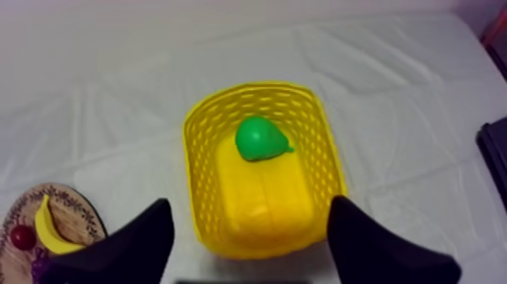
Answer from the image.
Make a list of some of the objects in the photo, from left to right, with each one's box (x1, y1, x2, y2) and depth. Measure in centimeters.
round wooden plate: [0, 184, 106, 284]; 40.5 cm
red toy cherry: [10, 225, 36, 251]; 36.6 cm
yellow toy banana: [35, 195, 84, 255]; 37.3 cm
yellow plastic basket: [183, 82, 346, 259]; 41.2 cm
green toy pear: [235, 116, 293, 162]; 40.2 cm
black plastic object: [476, 119, 507, 209]; 41.0 cm

